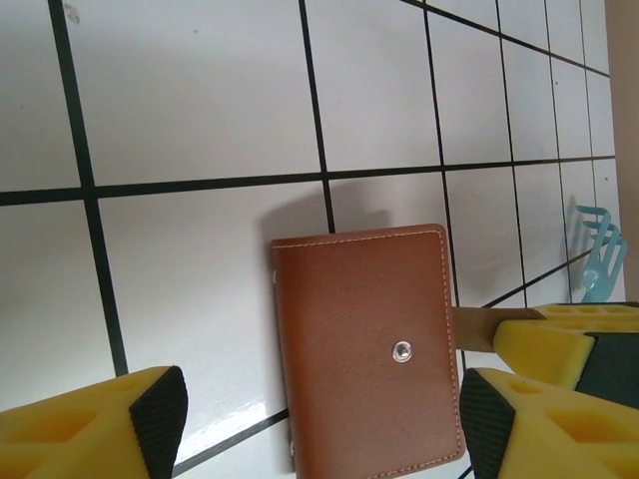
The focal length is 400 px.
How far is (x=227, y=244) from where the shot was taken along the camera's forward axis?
0.155 metres

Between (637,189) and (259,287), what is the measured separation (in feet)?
1.864

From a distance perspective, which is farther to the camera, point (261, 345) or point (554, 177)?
point (554, 177)

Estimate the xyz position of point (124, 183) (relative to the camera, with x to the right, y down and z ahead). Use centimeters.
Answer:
(-6.5, -2.0, 13.1)

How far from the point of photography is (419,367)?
167 mm

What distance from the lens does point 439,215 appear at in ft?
0.810

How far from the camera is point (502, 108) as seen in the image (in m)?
0.304

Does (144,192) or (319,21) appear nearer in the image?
(144,192)

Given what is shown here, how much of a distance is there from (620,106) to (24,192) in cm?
63.5

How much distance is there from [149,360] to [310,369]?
0.060m

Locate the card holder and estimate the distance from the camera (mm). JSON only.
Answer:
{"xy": [364, 344], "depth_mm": 161}

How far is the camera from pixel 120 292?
13.0 cm

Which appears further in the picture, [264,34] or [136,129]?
[264,34]

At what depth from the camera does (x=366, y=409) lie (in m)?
0.161

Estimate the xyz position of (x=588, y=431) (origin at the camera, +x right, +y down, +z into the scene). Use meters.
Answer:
(0.048, 0.034, 0.070)

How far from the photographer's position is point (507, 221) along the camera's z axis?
30.5 centimetres

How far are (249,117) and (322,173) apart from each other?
4.4 cm

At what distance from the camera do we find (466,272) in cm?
26.6
